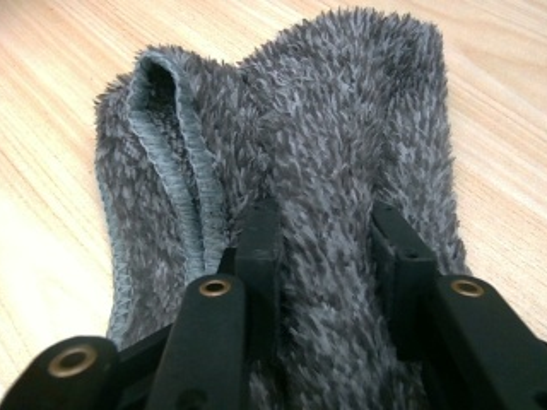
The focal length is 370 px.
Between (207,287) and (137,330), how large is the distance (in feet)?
0.097

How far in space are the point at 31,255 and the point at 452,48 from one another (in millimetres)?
180

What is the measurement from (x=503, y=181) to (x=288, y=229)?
0.087 m

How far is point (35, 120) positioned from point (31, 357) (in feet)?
0.283

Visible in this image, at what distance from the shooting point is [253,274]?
2.92 inches

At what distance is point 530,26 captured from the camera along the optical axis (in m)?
0.165

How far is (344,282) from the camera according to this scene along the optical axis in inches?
3.28

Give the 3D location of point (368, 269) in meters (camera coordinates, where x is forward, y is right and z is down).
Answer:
(0.086, 0.022, 0.015)

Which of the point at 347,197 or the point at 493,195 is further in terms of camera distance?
the point at 493,195

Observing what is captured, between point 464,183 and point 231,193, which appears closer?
point 231,193

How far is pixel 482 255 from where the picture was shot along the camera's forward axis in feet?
0.381

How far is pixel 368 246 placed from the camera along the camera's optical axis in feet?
0.291

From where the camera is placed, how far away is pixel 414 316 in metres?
0.076

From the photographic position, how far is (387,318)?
0.263 ft

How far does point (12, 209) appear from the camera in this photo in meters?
0.125

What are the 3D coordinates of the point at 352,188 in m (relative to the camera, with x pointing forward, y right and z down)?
(0.095, 0.021, -0.004)

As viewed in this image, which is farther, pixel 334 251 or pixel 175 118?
pixel 175 118

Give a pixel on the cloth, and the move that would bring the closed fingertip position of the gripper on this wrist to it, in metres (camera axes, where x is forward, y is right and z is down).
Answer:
(337, 128), offset (-0.008, 0.005, -0.030)
